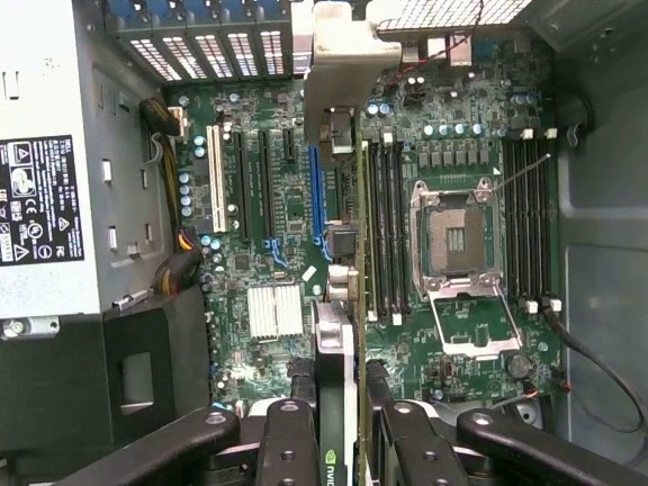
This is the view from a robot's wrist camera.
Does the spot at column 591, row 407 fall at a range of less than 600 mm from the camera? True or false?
True.
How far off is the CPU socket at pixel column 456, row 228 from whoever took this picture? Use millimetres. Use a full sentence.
By my estimate, the CPU socket at pixel column 456, row 228 is 379 mm from the camera.
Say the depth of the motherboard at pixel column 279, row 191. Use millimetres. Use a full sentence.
The estimated depth of the motherboard at pixel column 279, row 191 from the camera is 370 mm.
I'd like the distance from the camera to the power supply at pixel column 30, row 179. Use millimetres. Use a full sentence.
In this image, the depth of the power supply at pixel column 30, row 179 is roughly 220 mm.
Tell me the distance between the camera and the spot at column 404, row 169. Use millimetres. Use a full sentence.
The range from the camera to the spot at column 404, row 169 is 375 mm.
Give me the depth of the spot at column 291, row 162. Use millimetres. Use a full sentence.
The z-distance from the camera to the spot at column 291, row 162 is 367 mm.
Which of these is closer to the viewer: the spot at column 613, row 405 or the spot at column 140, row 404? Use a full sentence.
Of the spot at column 613, row 405 and the spot at column 140, row 404, nearest the camera position is the spot at column 140, row 404.
